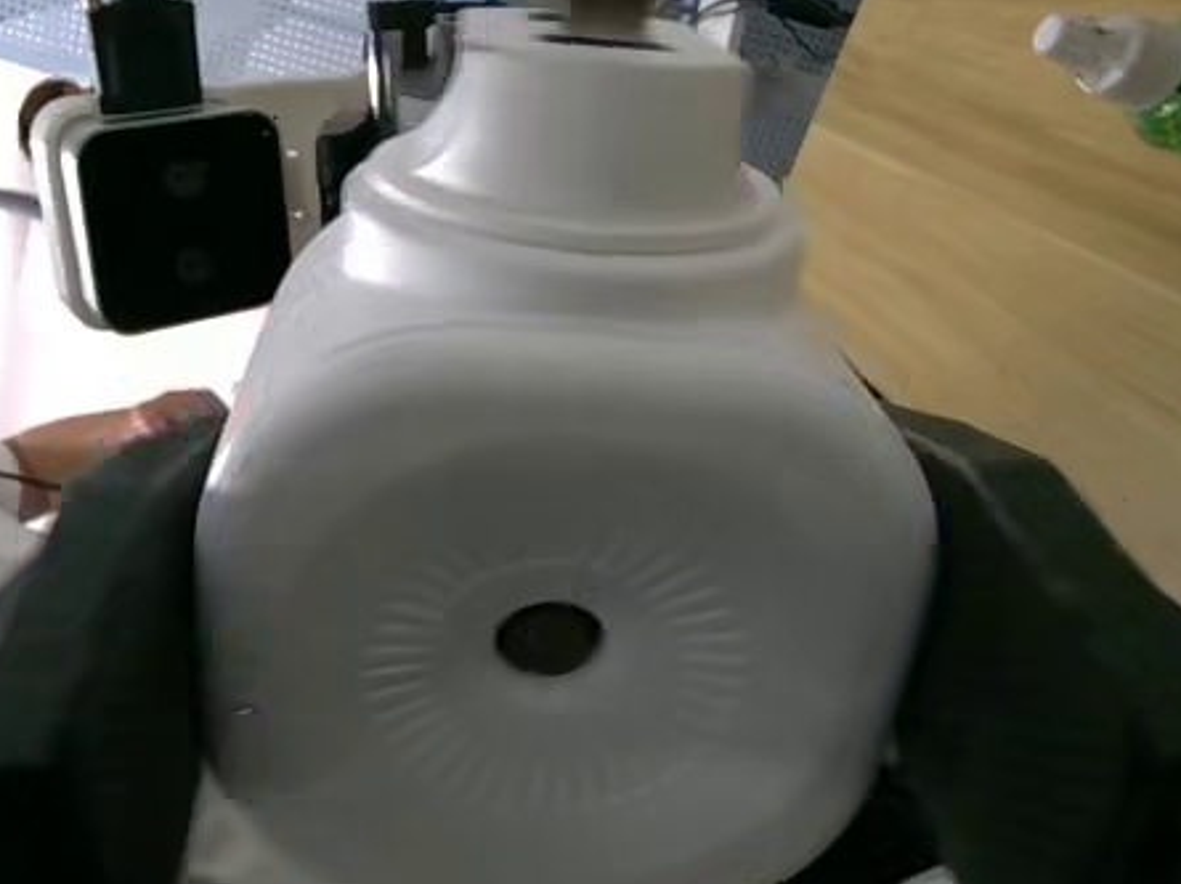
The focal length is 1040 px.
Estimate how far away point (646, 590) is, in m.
0.078
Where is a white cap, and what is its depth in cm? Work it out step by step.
Pixel: (1123, 59)
Opposite edges: (1110, 98), (1113, 16)
Size in the image = sqrt((1113 - 1110)**2 + (98 - 16)**2) = 82 px
Real size ~ 2.6 cm
Depth = focal length * real size / size in the image = 1040 * 2.6 / 82 = 33.0 cm
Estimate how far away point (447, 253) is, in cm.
7.6
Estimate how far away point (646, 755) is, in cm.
8.4
